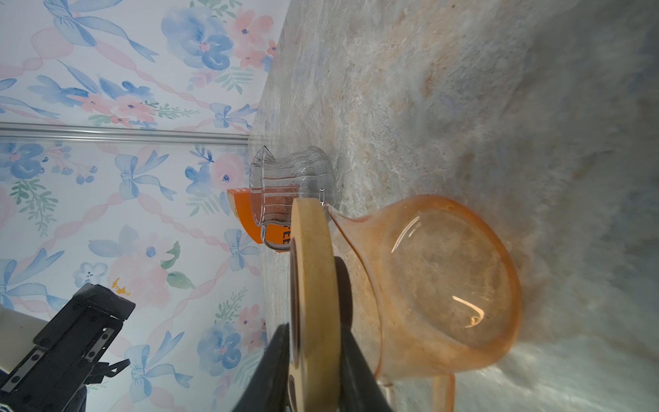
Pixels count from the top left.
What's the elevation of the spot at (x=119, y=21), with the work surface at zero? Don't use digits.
Twenty-eight centimetres.
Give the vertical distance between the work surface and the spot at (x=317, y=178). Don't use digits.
Three centimetres.
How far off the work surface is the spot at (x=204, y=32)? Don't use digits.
Thirteen centimetres.
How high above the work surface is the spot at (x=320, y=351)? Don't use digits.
Twelve centimetres.
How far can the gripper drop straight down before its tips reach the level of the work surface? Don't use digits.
Eleven centimetres.
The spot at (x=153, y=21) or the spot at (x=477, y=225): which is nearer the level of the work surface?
The spot at (x=477, y=225).
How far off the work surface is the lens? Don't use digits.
Fifteen centimetres.
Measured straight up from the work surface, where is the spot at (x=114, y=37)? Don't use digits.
Thirty centimetres.
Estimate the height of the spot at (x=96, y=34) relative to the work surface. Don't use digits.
Thirty-three centimetres.
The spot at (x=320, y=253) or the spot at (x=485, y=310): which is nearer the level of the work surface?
The spot at (x=485, y=310).
